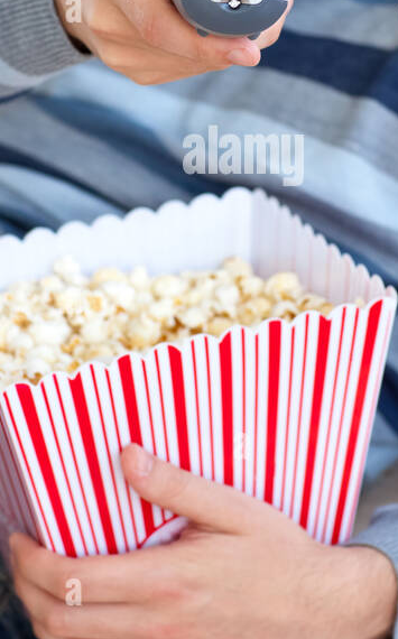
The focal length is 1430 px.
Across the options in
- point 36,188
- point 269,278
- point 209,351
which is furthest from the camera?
point 36,188

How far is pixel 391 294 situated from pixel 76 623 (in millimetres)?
257

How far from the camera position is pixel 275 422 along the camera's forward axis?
799 mm

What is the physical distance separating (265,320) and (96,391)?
120 mm

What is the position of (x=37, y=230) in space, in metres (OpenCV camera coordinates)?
(-0.10, -0.06, 0.90)

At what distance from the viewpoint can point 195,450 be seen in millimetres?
793

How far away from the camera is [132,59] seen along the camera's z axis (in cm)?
80

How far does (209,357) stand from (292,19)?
0.44 m

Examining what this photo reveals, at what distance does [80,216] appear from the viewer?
1.10m

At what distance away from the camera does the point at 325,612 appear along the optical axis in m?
0.84

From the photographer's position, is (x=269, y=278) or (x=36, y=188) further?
(x=36, y=188)

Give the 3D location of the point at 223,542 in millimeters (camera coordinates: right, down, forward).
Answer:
(14, 124, 811)

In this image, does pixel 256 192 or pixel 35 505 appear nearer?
pixel 35 505

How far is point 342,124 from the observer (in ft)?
3.39

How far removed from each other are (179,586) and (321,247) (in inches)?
8.6

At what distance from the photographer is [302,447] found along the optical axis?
2.72 feet

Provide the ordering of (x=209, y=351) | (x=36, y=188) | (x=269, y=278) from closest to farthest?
(x=209, y=351)
(x=269, y=278)
(x=36, y=188)

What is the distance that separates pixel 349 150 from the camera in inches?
40.0

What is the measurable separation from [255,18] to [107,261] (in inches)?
11.8

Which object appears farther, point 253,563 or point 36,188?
point 36,188

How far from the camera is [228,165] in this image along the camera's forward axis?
1.06 metres

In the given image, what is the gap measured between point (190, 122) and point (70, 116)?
0.10 meters

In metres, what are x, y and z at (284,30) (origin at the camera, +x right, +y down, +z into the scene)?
(0.07, -0.22, 1.09)
